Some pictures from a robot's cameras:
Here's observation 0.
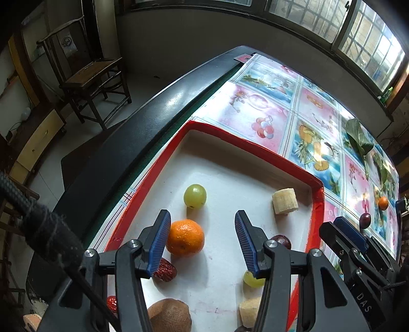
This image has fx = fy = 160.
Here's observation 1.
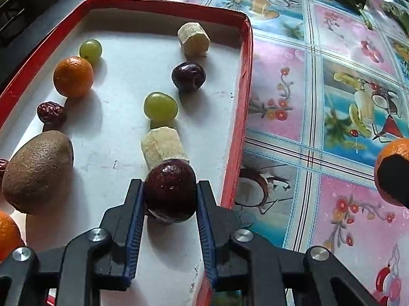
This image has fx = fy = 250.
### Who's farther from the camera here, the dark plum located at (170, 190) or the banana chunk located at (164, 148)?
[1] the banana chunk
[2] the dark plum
1

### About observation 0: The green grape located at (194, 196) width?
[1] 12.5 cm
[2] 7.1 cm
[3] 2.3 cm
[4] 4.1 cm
3

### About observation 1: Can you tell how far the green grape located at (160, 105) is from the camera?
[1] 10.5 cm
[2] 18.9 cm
2

